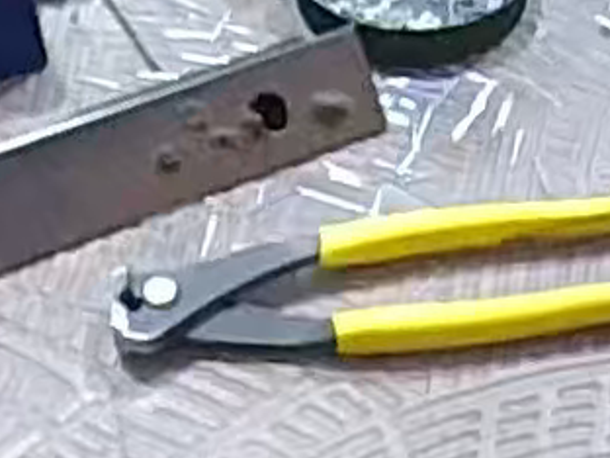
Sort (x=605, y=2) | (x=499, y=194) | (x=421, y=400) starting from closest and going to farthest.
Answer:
(x=421, y=400)
(x=499, y=194)
(x=605, y=2)

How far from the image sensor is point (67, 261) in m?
0.42

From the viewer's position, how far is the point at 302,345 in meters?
0.39

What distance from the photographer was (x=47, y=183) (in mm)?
424

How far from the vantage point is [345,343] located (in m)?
0.39

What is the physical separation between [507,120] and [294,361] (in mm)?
122

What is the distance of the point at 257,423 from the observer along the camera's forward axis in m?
0.38

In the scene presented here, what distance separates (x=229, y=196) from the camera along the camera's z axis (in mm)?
440

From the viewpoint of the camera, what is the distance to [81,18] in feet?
1.66

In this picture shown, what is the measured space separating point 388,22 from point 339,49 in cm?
4.8

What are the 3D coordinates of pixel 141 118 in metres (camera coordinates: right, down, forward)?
(-0.051, -0.034, 0.427)

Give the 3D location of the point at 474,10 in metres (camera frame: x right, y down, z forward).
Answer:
(0.061, -0.079, 0.490)

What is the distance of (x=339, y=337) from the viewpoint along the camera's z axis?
388mm

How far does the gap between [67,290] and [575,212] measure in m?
0.16

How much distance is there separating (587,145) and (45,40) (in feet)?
0.65

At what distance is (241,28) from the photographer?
1.634 ft

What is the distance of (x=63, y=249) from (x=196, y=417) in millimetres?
79

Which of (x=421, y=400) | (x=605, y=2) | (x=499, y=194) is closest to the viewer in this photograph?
(x=421, y=400)

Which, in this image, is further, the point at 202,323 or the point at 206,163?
the point at 206,163

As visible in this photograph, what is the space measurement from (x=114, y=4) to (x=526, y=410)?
0.754 ft

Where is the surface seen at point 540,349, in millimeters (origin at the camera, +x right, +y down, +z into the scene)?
(68, 35, 392)

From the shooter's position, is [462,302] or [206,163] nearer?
[462,302]

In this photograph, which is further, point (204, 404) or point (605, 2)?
point (605, 2)
